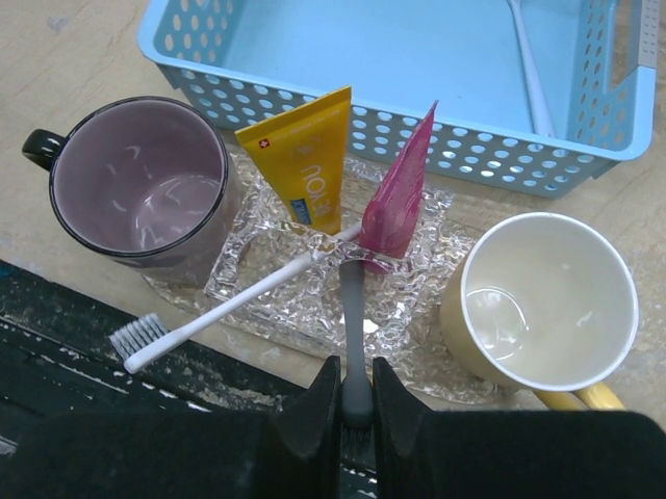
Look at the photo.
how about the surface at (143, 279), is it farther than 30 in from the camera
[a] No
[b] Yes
a
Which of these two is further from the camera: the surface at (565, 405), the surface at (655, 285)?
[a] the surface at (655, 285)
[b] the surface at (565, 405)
a
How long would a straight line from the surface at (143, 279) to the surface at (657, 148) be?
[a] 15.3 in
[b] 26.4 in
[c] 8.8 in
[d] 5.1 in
a
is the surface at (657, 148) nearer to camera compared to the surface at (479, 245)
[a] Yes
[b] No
b
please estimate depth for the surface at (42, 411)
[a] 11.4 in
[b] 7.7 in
a
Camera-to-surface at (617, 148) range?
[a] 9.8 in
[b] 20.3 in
a
